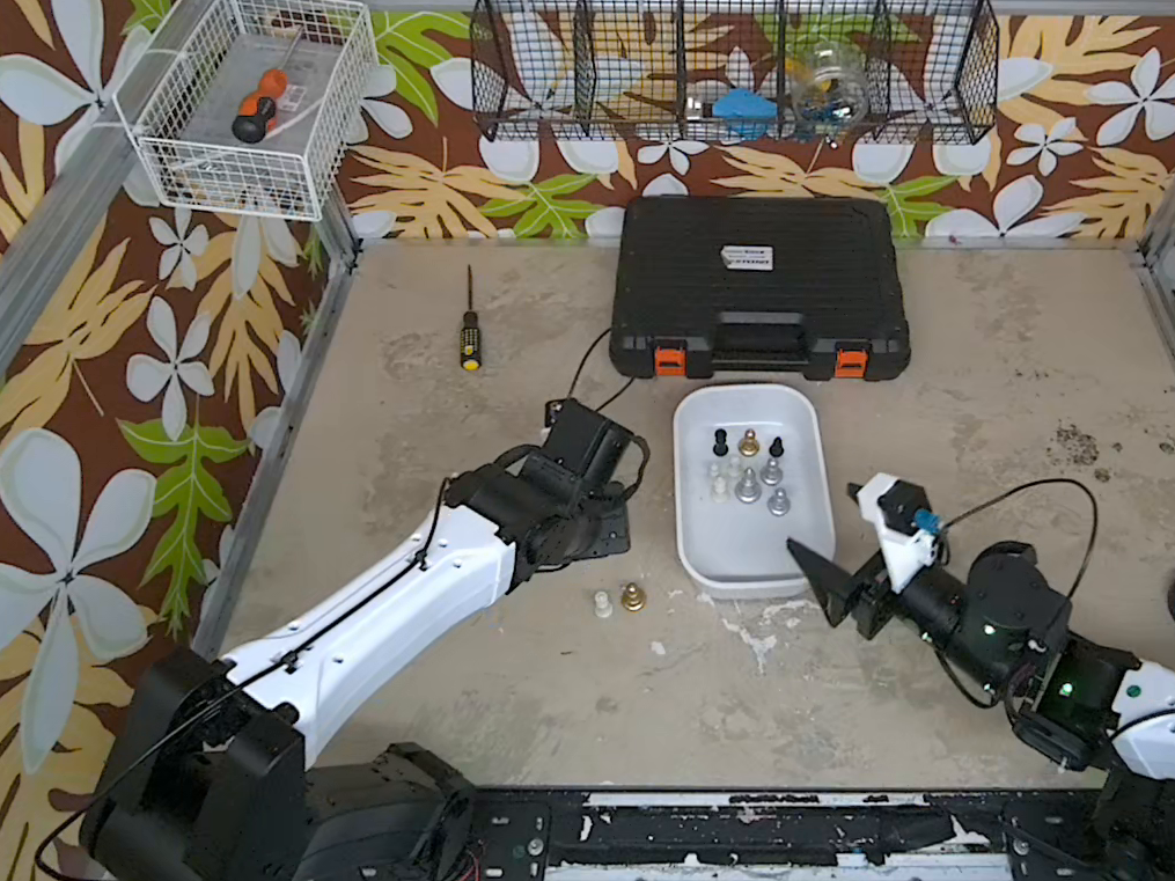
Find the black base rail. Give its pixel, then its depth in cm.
(787, 842), 76.5 cm
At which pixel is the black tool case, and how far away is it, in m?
(744, 284), 1.107 m
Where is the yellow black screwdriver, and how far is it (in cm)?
(470, 328), 111.2 cm
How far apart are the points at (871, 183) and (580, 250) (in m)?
0.433
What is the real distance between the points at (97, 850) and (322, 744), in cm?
11.4
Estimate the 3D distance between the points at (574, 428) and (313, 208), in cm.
37.3
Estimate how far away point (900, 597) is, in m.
0.691
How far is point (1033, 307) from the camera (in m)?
1.169
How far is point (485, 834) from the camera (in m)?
0.758
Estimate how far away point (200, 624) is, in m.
0.933
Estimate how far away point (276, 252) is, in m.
1.090
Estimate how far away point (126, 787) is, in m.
0.424
